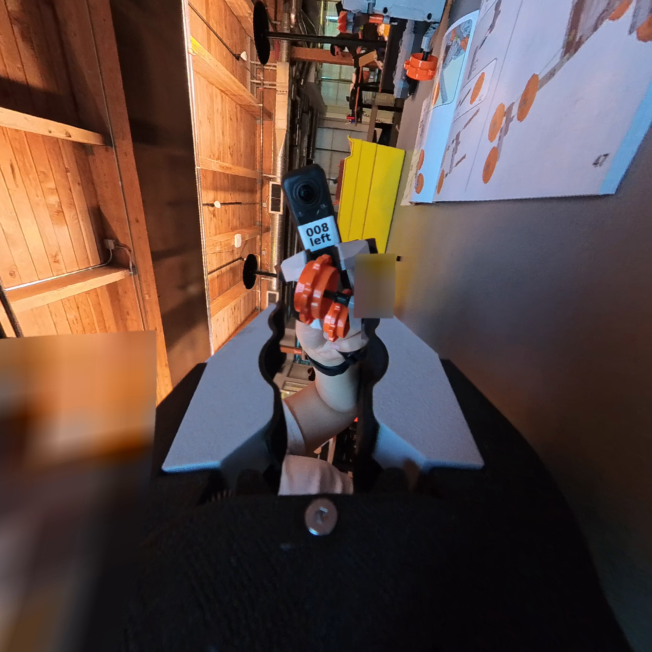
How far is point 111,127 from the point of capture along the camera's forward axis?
8.312 ft

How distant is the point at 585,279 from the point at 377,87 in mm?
5692

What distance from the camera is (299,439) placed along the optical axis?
421mm

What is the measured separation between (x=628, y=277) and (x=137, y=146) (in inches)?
142.04

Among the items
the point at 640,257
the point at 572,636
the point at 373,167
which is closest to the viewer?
the point at 572,636

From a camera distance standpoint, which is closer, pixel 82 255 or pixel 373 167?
pixel 373 167

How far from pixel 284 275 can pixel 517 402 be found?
16.2 cm

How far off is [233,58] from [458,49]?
6.907 m

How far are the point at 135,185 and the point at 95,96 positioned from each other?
723mm

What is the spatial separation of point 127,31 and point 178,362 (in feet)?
10.887

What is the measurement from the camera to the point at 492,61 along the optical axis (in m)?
0.148

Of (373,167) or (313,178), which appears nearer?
(313,178)

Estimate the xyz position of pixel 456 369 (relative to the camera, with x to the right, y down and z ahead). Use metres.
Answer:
(0.042, 0.014, 0.089)

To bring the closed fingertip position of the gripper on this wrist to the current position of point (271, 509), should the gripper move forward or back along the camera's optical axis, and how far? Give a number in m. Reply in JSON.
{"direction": "back", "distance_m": 0.102}

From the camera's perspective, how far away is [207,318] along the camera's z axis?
4.266m

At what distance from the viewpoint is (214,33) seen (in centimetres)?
429.0

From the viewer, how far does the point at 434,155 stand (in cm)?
23.0

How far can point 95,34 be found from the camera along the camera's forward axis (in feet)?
7.410

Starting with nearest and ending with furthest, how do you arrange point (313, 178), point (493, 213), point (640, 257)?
point (640, 257) → point (493, 213) → point (313, 178)

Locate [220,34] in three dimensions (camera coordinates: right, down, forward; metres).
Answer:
(-1.729, -4.766, 4.472)

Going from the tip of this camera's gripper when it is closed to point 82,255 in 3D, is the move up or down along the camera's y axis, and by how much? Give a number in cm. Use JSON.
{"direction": "up", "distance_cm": 69.8}

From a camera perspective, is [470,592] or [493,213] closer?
[470,592]

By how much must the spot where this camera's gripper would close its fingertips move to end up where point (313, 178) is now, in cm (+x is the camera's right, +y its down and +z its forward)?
(-1.0, -13.0, 11.1)

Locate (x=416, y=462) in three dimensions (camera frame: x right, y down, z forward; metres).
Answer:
(0.021, 0.032, 0.064)

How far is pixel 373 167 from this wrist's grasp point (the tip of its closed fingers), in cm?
42.9

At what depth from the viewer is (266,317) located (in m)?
0.117

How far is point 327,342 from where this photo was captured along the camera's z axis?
0.962ft
